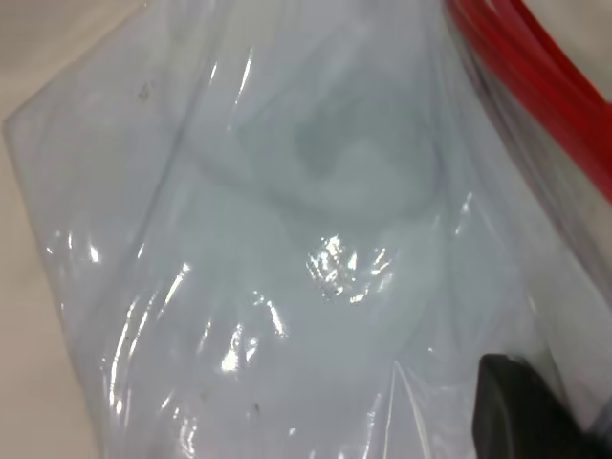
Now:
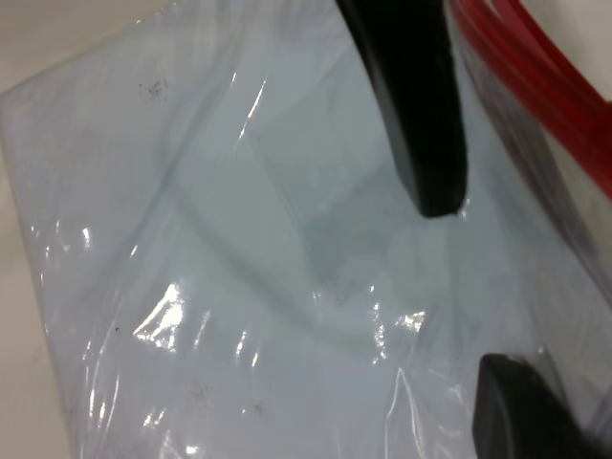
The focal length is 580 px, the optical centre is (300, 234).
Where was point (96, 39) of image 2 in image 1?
[76, 41]
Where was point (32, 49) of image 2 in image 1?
[20, 65]
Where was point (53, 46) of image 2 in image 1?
[38, 58]
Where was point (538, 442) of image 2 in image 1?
on the gripper
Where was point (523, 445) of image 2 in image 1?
on the gripper
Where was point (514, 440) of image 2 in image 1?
on the gripper
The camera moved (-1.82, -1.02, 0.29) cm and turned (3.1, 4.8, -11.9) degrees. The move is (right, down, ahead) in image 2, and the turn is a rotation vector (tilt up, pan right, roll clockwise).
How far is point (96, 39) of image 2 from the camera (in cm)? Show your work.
Match in image 1: (76, 41)
Lens distortion: small
Corrected for the turn = (76, 41) rotated by (-3.1, -4.8, 11.9) degrees = (66, 22)
Disparity in x = 66 − 96 = -30 px
Pixels from centre = 66 − 300 = -234 px
Depth = (focal length × move right − pixels from centre × move ahead) ÷ disparity = (580 × (-1.82) − (-234) × 0.29) ÷ (-30) = (-1055.6 − (-67.86)) ÷ (-30) = -987.74 ÷ (-30) = 32.9 cm
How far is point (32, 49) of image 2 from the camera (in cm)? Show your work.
Match in image 1: (20, 65)
Lens distortion: small
Corrected for the turn = (20, 65) rotated by (-3.1, -4.8, 11.9) degrees = (3, 32)
Disparity in x = 3 − 32 = -29 px
Pixels from centre = 3 − 300 = -297 px
Depth = (focal length × move right − pixels from centre × move ahead) ÷ disparity = (580 × (-1.82) − (-297) × 0.29) ÷ (-29) = (-1055.6 − (-86.13)) ÷ (-29) = -969.47 ÷ (-29) = 33.4 cm
